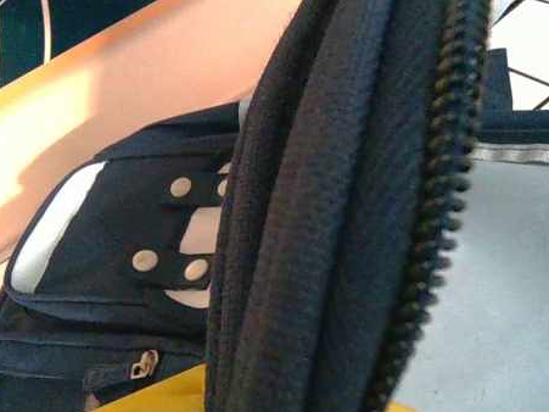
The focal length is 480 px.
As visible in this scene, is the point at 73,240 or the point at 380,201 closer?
the point at 380,201

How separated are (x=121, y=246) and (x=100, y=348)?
0.07m

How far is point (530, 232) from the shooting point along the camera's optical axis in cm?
26.4

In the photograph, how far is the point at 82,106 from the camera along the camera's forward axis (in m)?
0.40

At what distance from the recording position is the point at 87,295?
0.28 meters

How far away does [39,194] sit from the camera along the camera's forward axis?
16.33 inches

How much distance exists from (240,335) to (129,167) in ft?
1.02

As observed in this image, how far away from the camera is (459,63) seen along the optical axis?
52 mm

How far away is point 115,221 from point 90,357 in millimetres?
96

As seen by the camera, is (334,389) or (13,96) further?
(13,96)

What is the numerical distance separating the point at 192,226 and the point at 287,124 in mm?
250

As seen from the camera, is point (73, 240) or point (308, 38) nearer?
point (308, 38)

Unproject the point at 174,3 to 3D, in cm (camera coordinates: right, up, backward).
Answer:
(-8.5, 17.1, -40.4)

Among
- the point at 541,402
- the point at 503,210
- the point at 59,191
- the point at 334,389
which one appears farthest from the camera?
the point at 59,191

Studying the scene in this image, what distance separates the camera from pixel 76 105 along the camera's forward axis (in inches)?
15.59

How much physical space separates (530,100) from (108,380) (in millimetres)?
372

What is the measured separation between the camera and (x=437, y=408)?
0.21 metres

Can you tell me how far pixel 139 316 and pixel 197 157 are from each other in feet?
0.42

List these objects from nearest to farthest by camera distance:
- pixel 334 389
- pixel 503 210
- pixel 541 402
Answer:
pixel 334 389, pixel 541 402, pixel 503 210

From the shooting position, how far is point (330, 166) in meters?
0.06

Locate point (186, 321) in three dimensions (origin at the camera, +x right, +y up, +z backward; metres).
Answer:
(-0.049, -0.064, -0.262)

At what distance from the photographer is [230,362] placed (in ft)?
0.20

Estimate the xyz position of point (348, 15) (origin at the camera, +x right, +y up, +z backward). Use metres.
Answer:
(0.009, 0.024, -0.062)
